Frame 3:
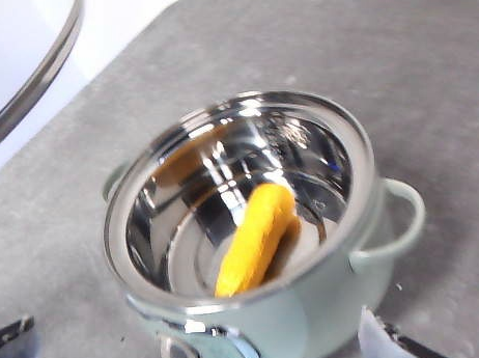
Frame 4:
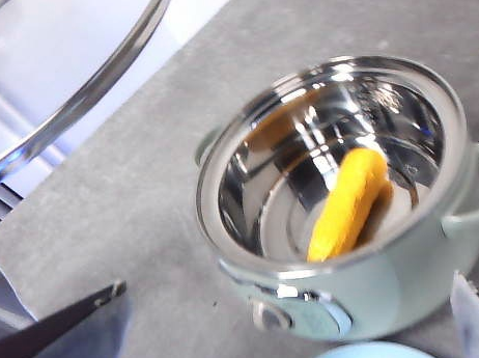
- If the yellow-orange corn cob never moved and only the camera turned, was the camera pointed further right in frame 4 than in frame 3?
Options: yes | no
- no
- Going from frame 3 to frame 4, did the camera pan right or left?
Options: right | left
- left
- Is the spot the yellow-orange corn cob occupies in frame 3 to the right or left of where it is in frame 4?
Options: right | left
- left
